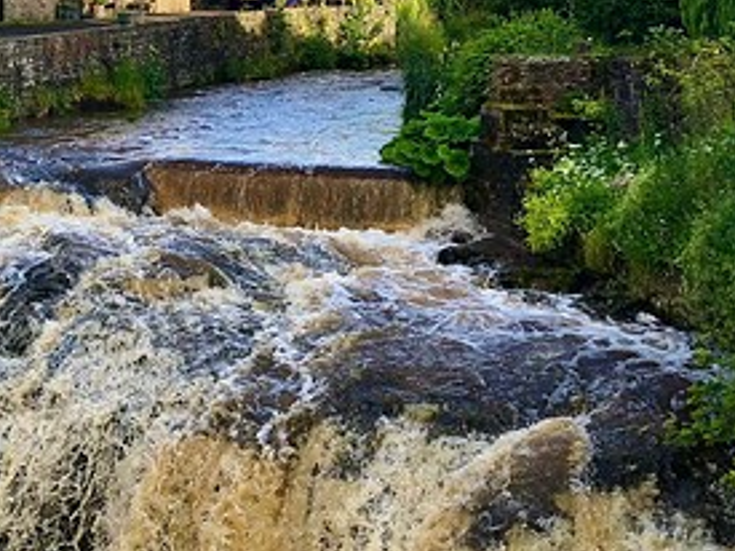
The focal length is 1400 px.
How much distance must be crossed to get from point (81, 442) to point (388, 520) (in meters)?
2.55

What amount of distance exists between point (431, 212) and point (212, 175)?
2.59m

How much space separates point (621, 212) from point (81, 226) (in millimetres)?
5481

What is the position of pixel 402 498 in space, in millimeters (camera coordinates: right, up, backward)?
(211, -1443, -9297)

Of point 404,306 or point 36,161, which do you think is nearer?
point 404,306

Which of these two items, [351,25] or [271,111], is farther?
[351,25]

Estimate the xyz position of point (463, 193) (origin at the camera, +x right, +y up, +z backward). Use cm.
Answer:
(108, 94, -1644)

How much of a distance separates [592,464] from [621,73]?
8067 mm

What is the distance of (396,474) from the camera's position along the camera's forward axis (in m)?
9.46

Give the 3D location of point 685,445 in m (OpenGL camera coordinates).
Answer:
(2.01, -1.08, -9.45)

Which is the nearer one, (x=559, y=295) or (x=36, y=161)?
(x=559, y=295)

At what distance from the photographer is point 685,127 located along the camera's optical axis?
49.0ft

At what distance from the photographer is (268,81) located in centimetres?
3139

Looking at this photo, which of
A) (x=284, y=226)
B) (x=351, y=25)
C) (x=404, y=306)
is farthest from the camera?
(x=351, y=25)

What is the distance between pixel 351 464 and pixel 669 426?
2.09 m

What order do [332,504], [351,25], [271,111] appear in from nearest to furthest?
[332,504], [271,111], [351,25]

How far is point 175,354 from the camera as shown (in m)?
11.3

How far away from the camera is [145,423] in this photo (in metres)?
10.3

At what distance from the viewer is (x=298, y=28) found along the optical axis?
33.9 m

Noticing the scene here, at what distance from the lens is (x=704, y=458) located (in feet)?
30.8

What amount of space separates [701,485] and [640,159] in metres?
6.46

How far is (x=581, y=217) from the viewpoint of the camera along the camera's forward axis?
14.3 m

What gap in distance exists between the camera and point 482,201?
16.2 meters
